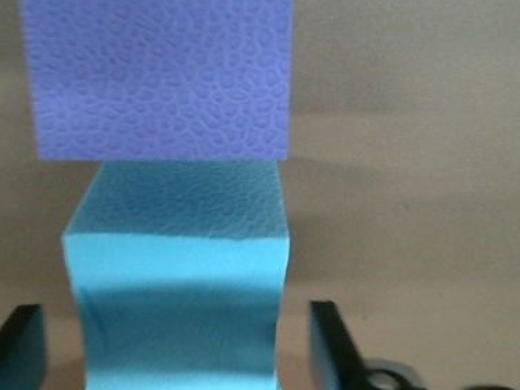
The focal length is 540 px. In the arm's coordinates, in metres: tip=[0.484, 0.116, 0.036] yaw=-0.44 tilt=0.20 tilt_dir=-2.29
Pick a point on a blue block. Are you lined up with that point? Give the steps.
Blue block: at (179, 307)
Where the gripper would land: (177, 323)
Gap right in the picture ≈ 0.004 m
Gap up in the picture ≈ 0.020 m
Picture right, in the arm's axes = (cos(yaw), sin(yaw)) = (cos(-0.44), sin(-0.44)) = (0.905, -0.426)
Picture up, in the arm's axes = (-sin(yaw), cos(yaw)) = (0.426, 0.905)
Move = gap right * picture right + gap up * picture up = 0.004 * (0.905, -0.426) + 0.020 * (0.426, 0.905) = (0.012, 0.016) m
New position = tip + move = (0.484, 0.116) + (0.012, 0.016) = (0.496, 0.132) m
Distance to move = sqrt(0.012^2 + 0.016^2) = 0.02000 m
Lined up (within 0.02 m)? 0.02000 >= 0.02, so no
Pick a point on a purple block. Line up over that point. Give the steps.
Purple block: at (154, 24)
Where the gripper would land: (177, 323)
Gap right in the picture ≈ 0.000 m
Gap up in the picture ≈ 0.093 m
Picture right, in the arm's axes = (cos(yaw), sin(yaw)) = (cos(-0.44), sin(-0.44)) = (0.905, -0.426)
Picture up, in the arm's axes = (-sin(yaw), cos(yaw)) = (0.426, 0.905)
Move = gap right * picture right + gap up * picture up = 0.000 * (0.905, -0.426) + 0.093 * (0.426, 0.905) = (0.040, 0.084) m
New position = tip + move = (0.484, 0.116) + (0.040, 0.084) = (0.524, 0.200) m
Distance to move = sqrt(0.040^2 + 0.084^2) = 0.093 m
Lined up before moving (within 0.02 m)? 0.093 >= 0.02, so no
